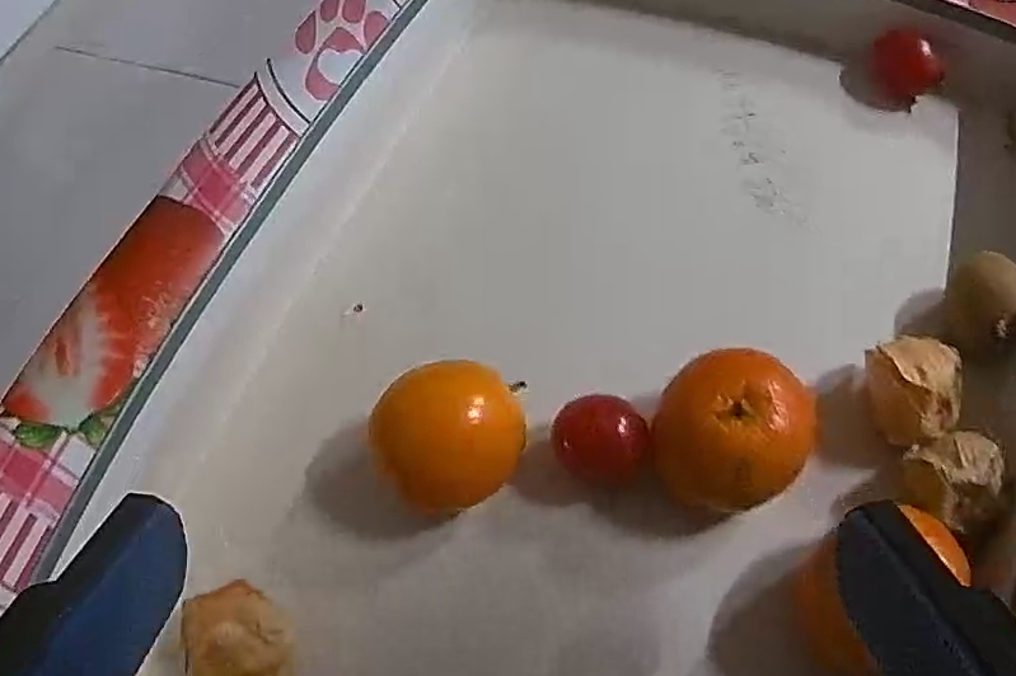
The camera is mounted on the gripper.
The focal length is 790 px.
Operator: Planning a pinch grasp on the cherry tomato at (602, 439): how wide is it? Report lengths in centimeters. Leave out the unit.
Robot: 2.3
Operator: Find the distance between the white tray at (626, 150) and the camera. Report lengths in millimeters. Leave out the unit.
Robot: 243
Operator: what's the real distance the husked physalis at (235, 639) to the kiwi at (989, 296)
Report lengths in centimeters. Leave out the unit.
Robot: 20.2
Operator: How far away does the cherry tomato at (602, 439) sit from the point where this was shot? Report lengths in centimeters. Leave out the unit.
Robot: 17.5
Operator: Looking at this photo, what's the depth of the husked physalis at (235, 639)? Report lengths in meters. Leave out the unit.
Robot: 0.153
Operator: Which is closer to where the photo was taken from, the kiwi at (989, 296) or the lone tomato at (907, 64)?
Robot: kiwi
